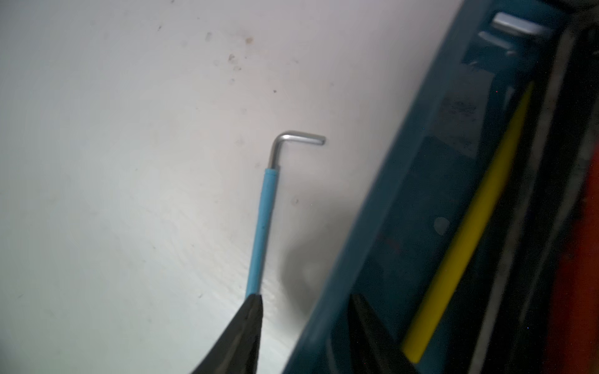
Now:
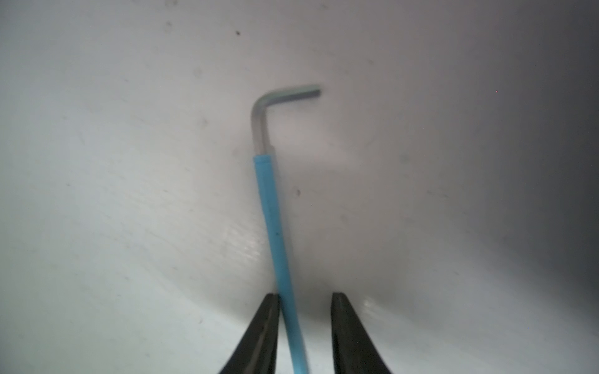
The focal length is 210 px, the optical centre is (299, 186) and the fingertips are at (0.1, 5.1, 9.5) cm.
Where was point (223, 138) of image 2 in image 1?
[250, 155]
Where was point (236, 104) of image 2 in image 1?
[265, 134]
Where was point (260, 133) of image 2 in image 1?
[273, 154]
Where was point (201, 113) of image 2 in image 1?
[240, 136]
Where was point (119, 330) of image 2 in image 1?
[135, 292]
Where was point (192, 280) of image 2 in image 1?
[203, 257]
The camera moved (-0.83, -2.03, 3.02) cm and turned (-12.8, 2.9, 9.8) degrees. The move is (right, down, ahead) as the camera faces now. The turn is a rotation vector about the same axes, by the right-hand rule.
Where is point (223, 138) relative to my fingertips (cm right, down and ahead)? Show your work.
Same point in image 1: (250, 155)
Lens distortion: small
Without the rotation = (250, 155) rotated by (12.8, -2.9, -9.8) degrees = (226, 115)
Shift in y = 115 - 138 = -23 px
Pixels from centre = 115 - 186 = -71 px
Depth = (focal length * move down - pixels from centre * move ahead) / shift = (210 * (-2.03) - (-71) * 3.02) / (-23) = (-426.3 - (-214.42)) / (-23) = -211.88 / (-23) = 9.2 cm
Right of the camera: about -3.3 cm
Down from the camera: about -1.9 cm
From the fingertips = (right, down, depth) - fingertips = (-3.3, -1.9, 9.2) - (0.1, 5.1, 9.5) = (-3.4, -7.0, -0.3) cm
Is that point where the fingertips would close? no
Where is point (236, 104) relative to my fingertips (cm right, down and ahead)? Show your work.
Same point in image 1: (265, 134)
Lens distortion: small
Without the rotation = (265, 134) rotated by (12.8, -2.9, -9.8) degrees = (237, 88)
Shift in y = 88 - 104 = -16 px
Pixels from centre = 88 - 186 = -98 px
Depth = (focal length * move down - pixels from centre * move ahead) / shift = (210 * (-2.03) - (-98) * 3.02) / (-16) = (-426.3 - (-295.96)) / (-16) = -130.34 / (-16) = 8.1 cm
Right of the camera: about -2.4 cm
Down from the camera: about -3.0 cm
From the fingertips = (right, down, depth) - fingertips = (-2.4, -3.0, 8.1) - (0.1, 5.1, 9.5) = (-2.5, -8.1, -1.4) cm
Is that point where the fingertips would close? no
